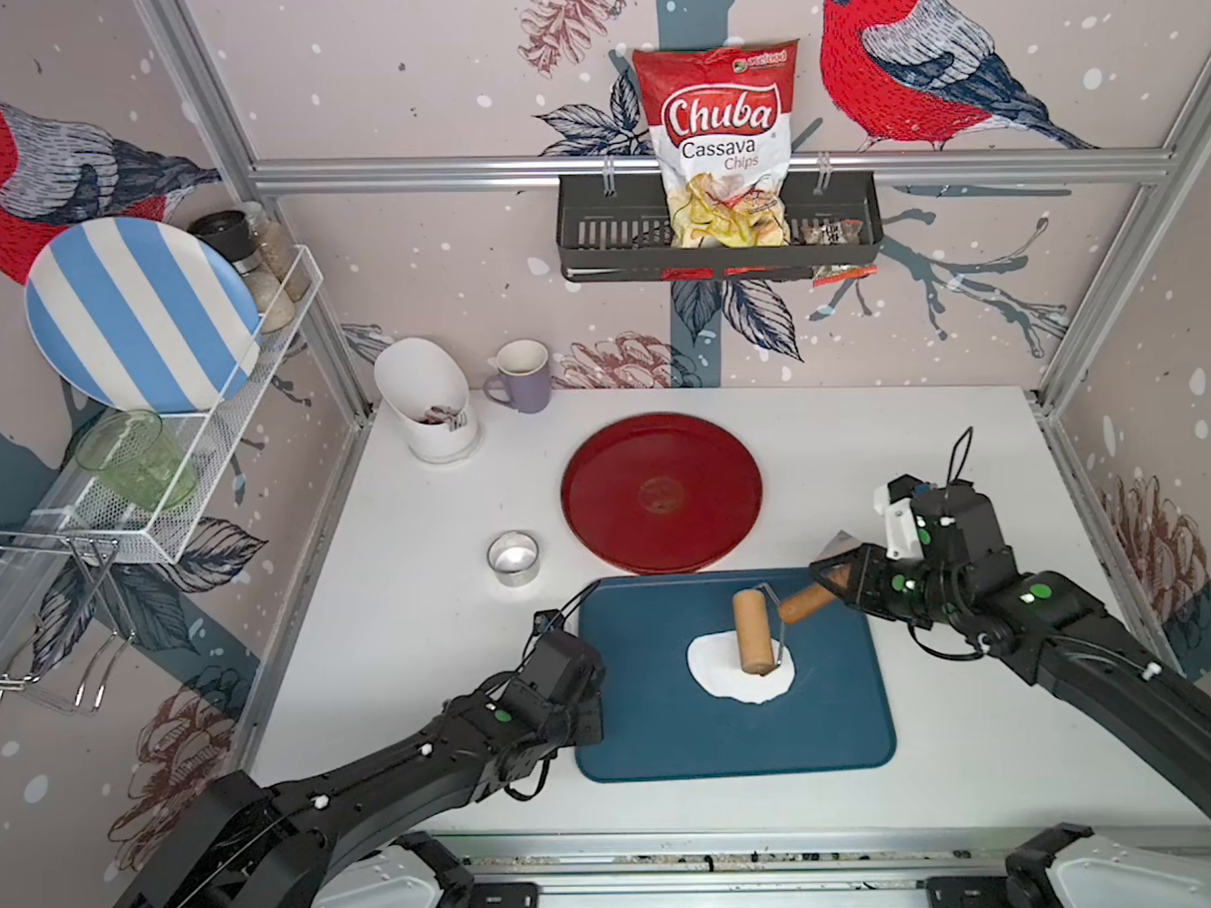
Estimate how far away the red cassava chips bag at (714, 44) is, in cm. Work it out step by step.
Physical size ≈ 18.5 cm
Edges: (631, 51), (797, 38)
Size in the image = √((797 − 631)² + (51 − 38)²) = 167 px
Focal length ≈ 730 px
Depth = focal length × physical size ÷ size in the image = 730 × 18.5 ÷ 167 = 80.9 cm
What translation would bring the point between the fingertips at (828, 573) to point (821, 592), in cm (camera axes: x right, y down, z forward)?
-1.3, 1.7, -2.6
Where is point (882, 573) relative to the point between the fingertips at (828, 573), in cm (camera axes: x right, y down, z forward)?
3.2, -1.5, -9.9
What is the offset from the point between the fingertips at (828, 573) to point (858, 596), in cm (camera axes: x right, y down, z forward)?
0.4, 0.5, -11.2
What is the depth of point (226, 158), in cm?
91.5
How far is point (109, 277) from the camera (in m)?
0.717
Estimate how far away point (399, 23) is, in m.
0.832
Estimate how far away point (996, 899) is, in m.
0.752
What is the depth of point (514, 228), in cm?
104.0
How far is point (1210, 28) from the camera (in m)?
0.842
